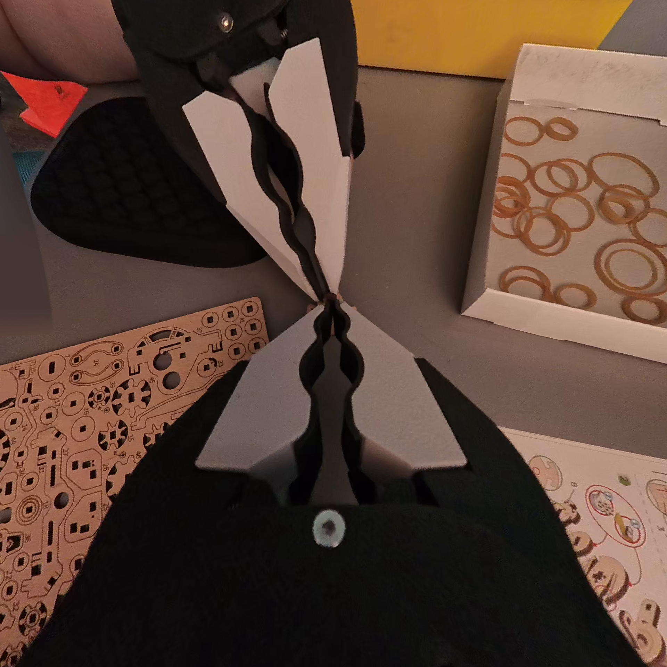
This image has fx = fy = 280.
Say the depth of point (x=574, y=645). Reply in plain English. Point (x=574, y=645) sits 3.8 cm from the camera.
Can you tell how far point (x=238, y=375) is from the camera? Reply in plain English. The z-distance from the camera to point (x=238, y=375) is 9.0 cm.
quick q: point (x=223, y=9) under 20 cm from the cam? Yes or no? yes
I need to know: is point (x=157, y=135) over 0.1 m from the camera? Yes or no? yes
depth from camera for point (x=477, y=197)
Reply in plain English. Point (x=477, y=197) sits 19.1 cm from the camera.
